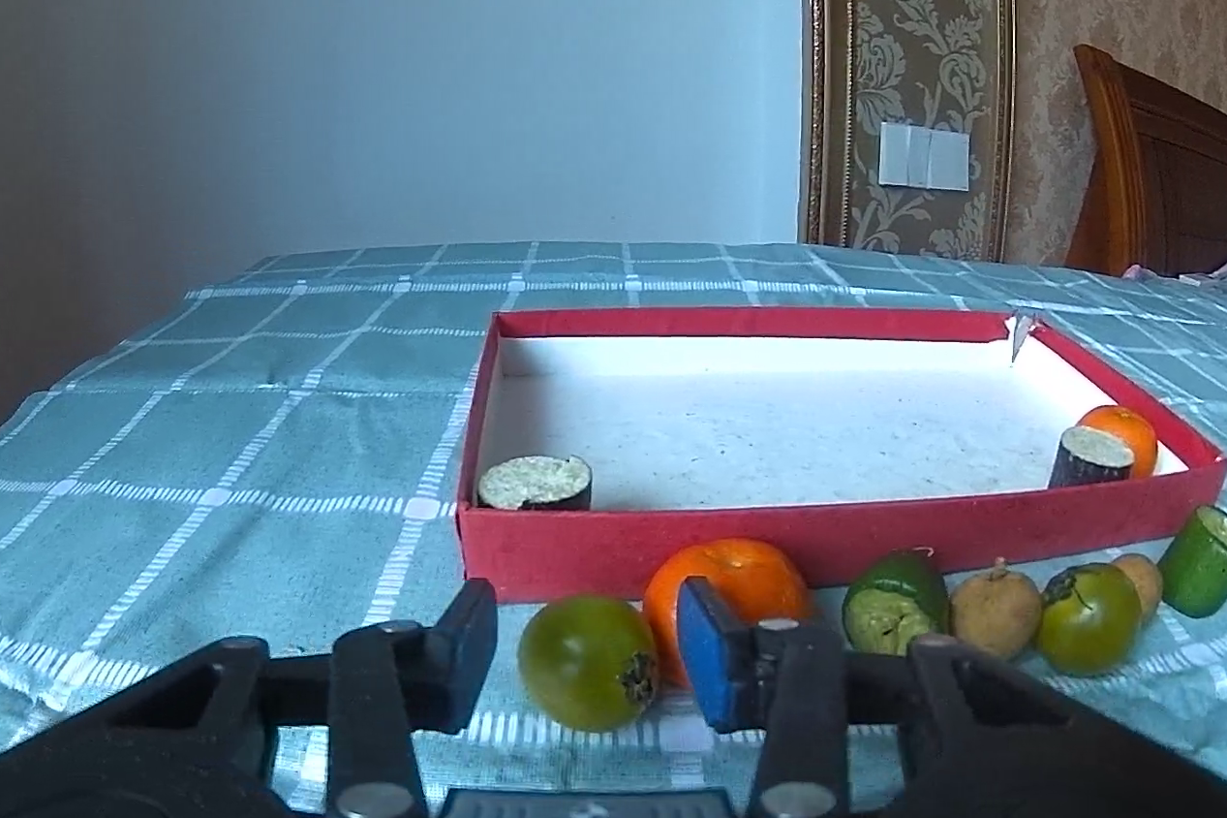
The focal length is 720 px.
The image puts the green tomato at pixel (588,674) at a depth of 0.155 m.
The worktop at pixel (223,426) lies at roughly 0.323 m from the camera.
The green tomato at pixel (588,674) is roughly 0.032 m across.
